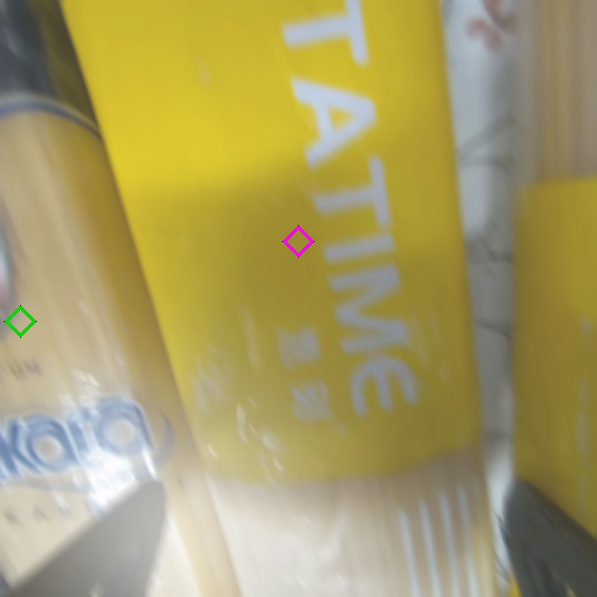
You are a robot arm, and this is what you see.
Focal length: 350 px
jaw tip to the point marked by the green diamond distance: 93 mm.
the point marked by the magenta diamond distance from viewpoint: 74 mm.
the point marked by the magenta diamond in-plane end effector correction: Left 7 mm / up 65 mm.
